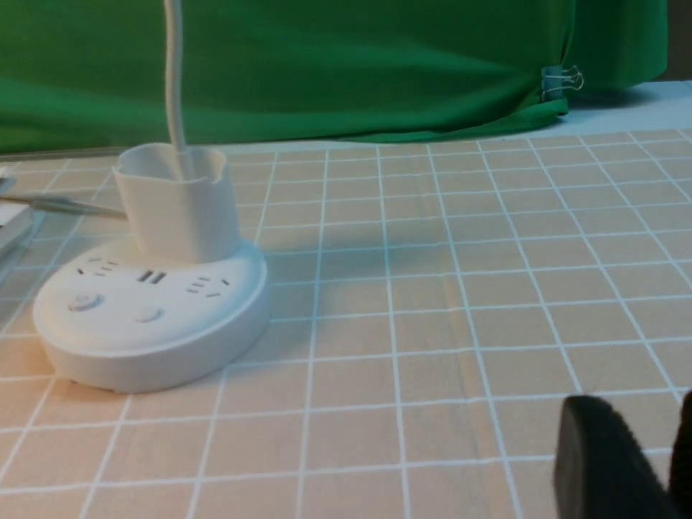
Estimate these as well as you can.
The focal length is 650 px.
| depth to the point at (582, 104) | 70 cm |
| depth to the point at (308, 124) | 65 cm |
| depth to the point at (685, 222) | 48 cm |
